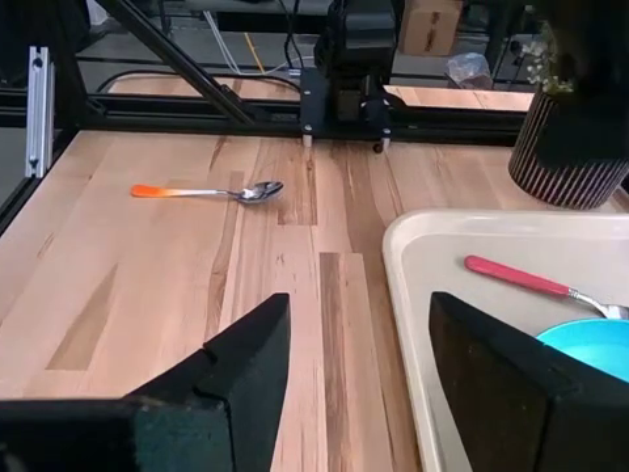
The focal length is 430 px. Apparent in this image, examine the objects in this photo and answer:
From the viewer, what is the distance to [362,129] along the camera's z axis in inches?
22.36

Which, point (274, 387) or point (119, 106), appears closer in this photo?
point (274, 387)

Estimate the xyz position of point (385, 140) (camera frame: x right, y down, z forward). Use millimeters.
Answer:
(95, -126, 562)

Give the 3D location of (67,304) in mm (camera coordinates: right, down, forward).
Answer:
(-210, 58, 364)

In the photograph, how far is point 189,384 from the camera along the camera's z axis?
0.202 ft

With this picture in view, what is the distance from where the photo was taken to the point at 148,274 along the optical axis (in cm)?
39.3

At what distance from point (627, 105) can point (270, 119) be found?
1.354 feet

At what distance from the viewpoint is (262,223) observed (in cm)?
45.2

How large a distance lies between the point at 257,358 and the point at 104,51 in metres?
3.020

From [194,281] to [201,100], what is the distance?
1.028 ft

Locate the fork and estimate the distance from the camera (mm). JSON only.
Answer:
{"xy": [579, 295], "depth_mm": 390}

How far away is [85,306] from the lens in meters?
0.364

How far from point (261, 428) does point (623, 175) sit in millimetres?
555

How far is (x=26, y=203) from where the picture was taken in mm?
455

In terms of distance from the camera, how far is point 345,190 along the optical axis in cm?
50.2

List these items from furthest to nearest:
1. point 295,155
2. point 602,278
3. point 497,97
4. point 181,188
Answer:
point 497,97
point 295,155
point 181,188
point 602,278

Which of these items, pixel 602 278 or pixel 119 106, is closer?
pixel 602 278

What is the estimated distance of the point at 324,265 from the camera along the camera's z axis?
414 mm
